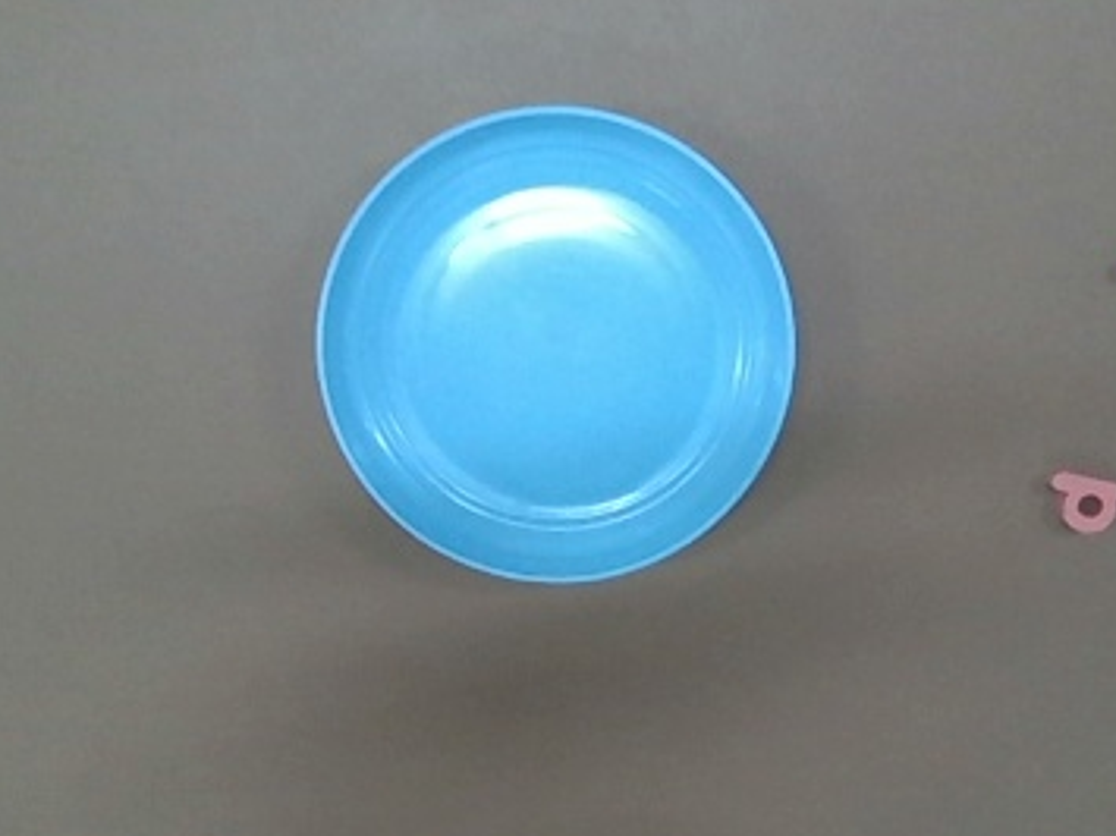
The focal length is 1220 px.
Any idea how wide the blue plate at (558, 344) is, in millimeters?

It measures about 199 mm.

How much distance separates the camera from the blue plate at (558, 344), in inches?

Somewhere near 20.6 in.

